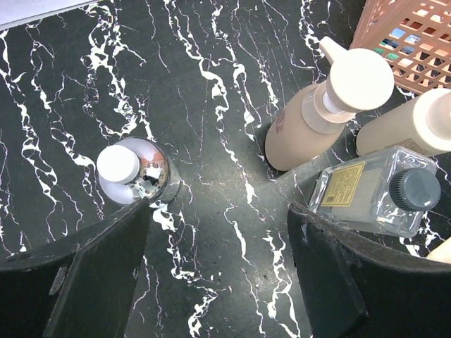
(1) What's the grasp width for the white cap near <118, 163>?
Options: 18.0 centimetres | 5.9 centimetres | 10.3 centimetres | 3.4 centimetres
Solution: 3.4 centimetres
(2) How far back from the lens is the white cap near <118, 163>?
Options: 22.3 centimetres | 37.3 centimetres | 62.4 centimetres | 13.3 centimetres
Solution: 22.3 centimetres
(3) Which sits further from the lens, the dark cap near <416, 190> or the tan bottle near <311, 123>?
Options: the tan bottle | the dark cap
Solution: the tan bottle
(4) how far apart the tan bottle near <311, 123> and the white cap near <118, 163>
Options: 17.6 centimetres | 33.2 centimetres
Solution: 17.6 centimetres
